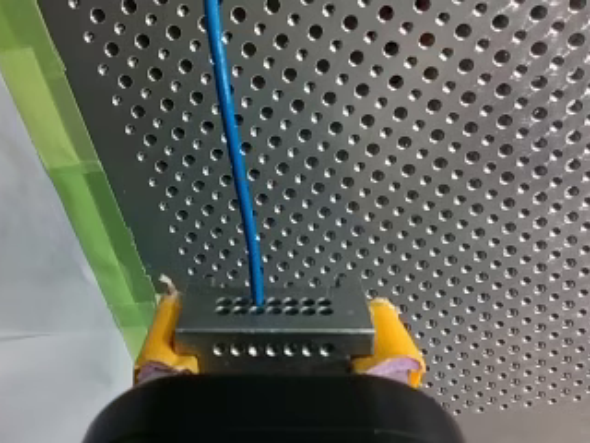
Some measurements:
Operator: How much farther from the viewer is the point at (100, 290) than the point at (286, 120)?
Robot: 3.4in
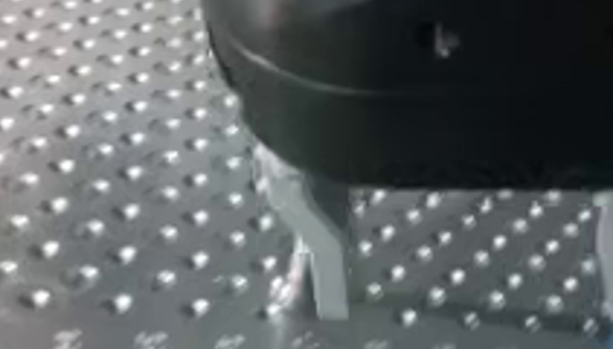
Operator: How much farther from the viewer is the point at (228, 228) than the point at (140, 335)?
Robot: 1.7in
